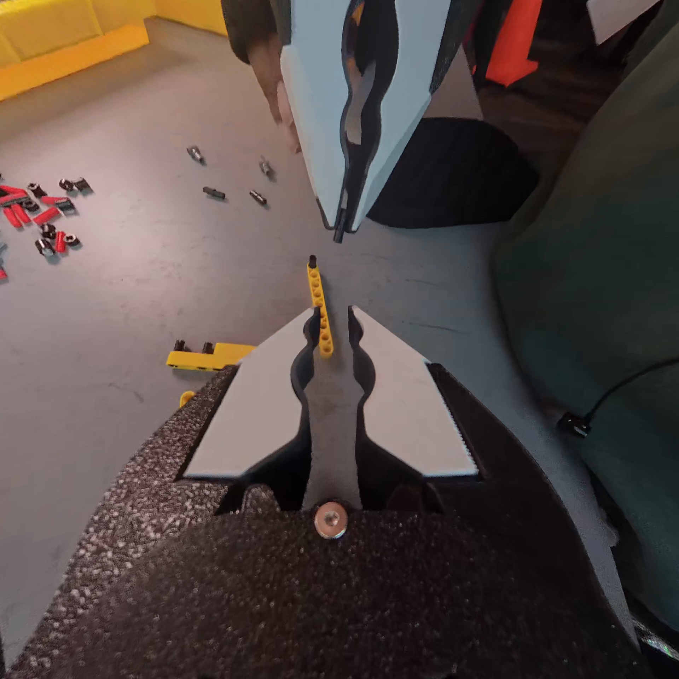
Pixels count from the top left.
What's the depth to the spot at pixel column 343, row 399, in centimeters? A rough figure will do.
About 17cm.

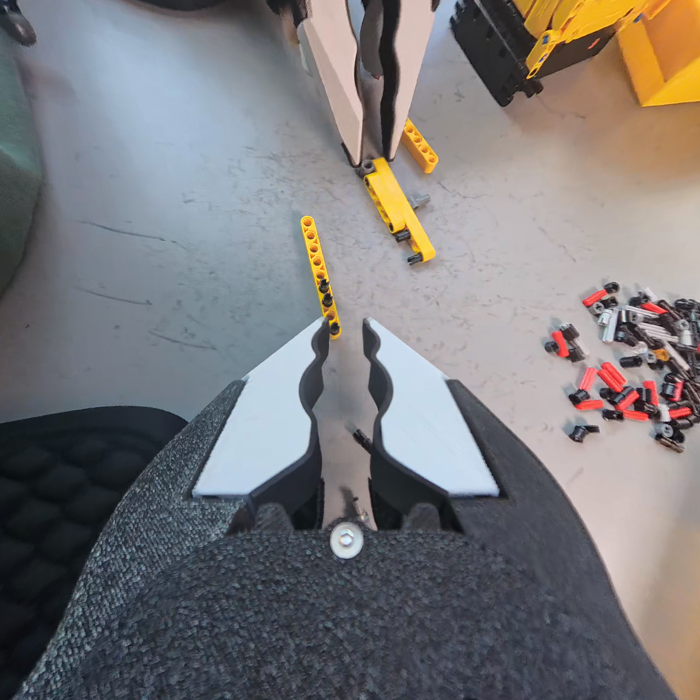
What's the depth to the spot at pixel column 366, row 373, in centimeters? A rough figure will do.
About 17cm.

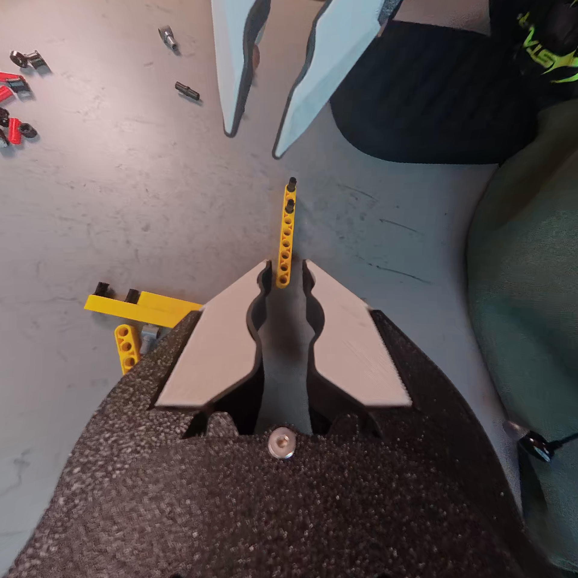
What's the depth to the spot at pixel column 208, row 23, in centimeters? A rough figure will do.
About 19cm.

